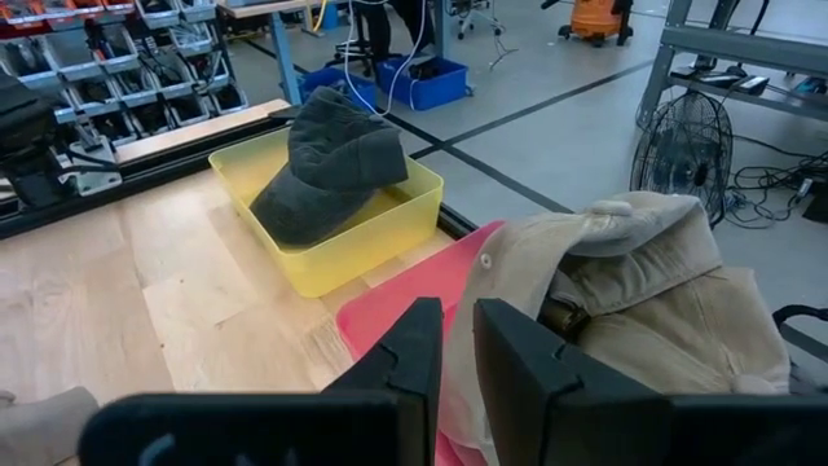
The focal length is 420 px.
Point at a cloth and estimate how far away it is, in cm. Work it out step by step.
Location: (346, 159)
Edge pixels: (289, 243), (370, 117)
Size in the image = √((370 - 289)² + (243 - 117)²) = 150 px
True size ≈ 17.0 cm
Distance from the camera = focal length × true size / size in the image = 420 × 17.0 / 150 = 47.6 cm
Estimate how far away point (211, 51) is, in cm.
203.8
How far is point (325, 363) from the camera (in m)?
0.361
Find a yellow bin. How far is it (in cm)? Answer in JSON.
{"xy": [392, 225], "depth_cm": 42.4}
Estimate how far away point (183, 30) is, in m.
1.958
